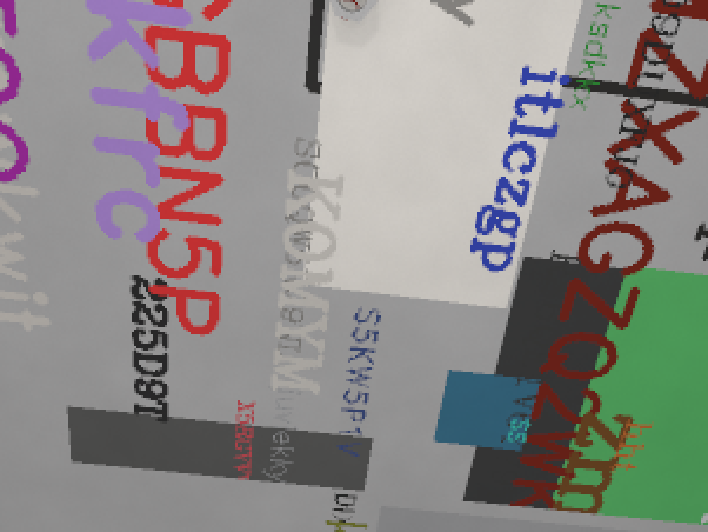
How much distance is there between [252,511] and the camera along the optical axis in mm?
292

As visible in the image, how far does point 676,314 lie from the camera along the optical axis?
24.6 centimetres

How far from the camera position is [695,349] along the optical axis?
252 mm

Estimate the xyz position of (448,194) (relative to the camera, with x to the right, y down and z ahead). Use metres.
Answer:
(0.032, -0.024, 0.230)

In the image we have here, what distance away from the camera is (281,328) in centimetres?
25.4

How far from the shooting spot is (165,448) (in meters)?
0.28

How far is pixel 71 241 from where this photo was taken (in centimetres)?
24.2

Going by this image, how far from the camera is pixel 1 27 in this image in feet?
0.70

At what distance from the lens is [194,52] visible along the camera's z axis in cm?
21.4

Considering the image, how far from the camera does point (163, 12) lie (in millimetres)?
210

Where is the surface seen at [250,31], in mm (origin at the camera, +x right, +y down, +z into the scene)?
(-30, -70, 211)
